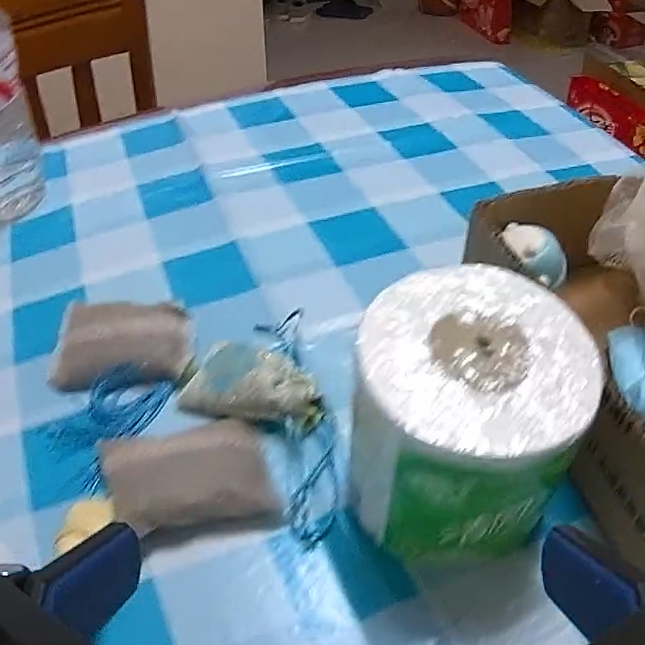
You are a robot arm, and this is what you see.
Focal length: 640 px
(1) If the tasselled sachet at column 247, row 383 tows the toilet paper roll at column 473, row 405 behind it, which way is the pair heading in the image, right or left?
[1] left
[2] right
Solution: 1
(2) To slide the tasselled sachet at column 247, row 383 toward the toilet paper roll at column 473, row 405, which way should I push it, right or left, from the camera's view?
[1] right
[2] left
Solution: 1
